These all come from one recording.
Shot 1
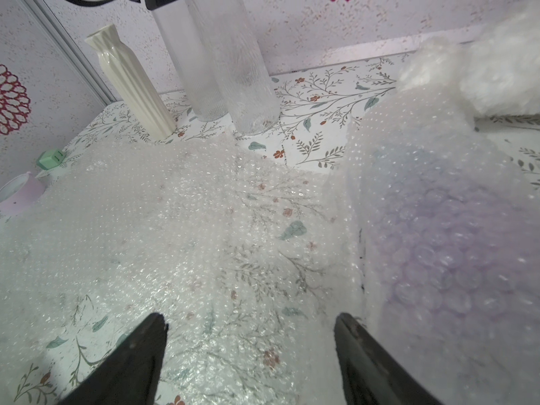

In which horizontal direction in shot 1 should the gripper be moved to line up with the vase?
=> left
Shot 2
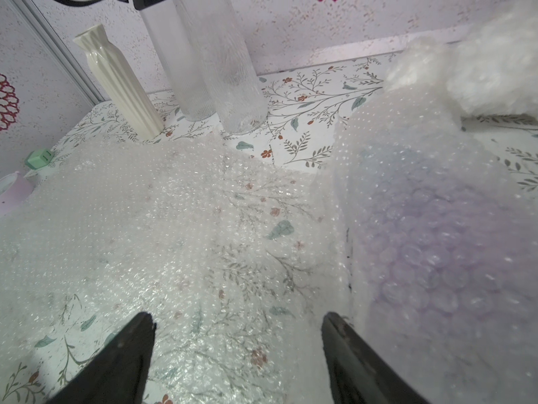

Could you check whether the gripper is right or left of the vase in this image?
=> right
